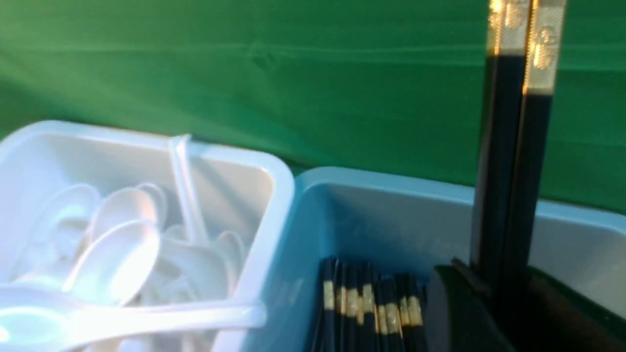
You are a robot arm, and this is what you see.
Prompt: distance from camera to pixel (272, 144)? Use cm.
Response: Roughly 28.5 cm.

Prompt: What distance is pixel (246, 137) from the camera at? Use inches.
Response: Estimated at 11.2 in.

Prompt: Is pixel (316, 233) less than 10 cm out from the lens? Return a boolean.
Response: False

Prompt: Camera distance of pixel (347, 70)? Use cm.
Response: Close to 22.3 cm.

